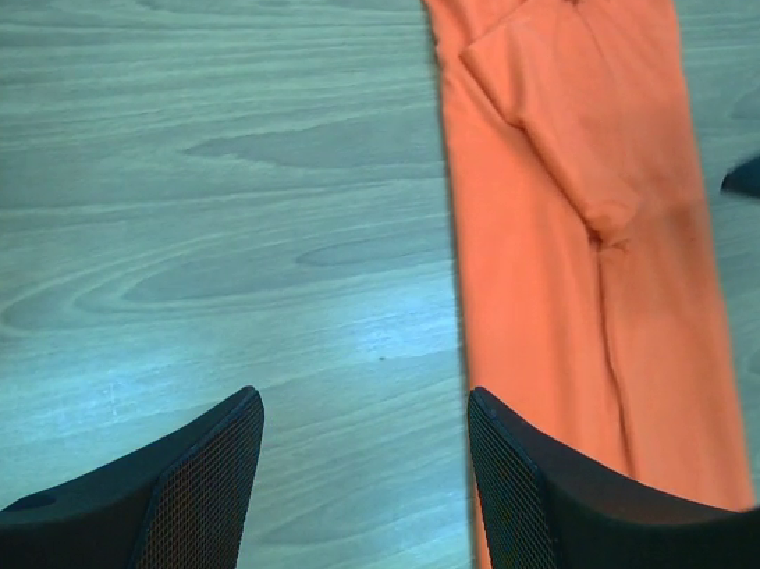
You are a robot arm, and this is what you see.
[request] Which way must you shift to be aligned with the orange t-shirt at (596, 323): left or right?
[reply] right
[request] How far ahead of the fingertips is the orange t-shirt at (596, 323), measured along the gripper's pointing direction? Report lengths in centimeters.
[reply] approximately 15.7 centimeters
